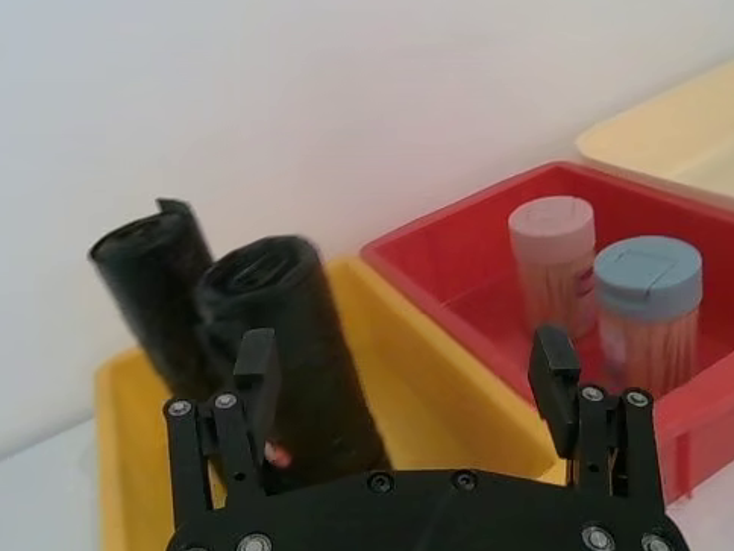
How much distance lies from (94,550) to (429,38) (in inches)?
16.41

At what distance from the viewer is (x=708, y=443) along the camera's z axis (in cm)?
25.2

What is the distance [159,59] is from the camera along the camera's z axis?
1.325 feet

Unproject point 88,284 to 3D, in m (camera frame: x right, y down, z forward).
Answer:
(-0.198, 0.007, 0.436)

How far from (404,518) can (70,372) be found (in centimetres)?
41.6

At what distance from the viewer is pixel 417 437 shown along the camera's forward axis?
34.2 centimetres

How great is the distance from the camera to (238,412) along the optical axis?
145 millimetres

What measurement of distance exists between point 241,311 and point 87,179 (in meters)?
0.274

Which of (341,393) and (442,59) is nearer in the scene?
(341,393)

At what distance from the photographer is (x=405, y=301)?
13.49 inches

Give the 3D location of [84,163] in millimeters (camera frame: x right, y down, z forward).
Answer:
(-187, -74, 408)

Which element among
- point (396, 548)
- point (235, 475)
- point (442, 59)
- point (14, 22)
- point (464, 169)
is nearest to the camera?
point (396, 548)

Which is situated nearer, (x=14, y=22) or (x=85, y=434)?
(x=14, y=22)

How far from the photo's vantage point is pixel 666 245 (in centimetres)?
29.3

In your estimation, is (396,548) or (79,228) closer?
(396,548)

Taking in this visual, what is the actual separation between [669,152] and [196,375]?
17.52 inches

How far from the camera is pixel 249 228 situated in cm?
46.6

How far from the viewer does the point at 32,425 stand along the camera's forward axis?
45.4 centimetres

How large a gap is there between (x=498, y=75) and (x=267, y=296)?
0.382m

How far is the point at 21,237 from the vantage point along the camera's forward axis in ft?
1.342

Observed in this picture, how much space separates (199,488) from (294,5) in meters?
0.377

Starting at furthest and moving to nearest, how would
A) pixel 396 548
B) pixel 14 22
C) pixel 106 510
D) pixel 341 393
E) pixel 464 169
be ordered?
1. pixel 464 169
2. pixel 14 22
3. pixel 106 510
4. pixel 341 393
5. pixel 396 548

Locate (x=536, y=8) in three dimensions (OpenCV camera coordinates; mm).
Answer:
(140, -221, 494)
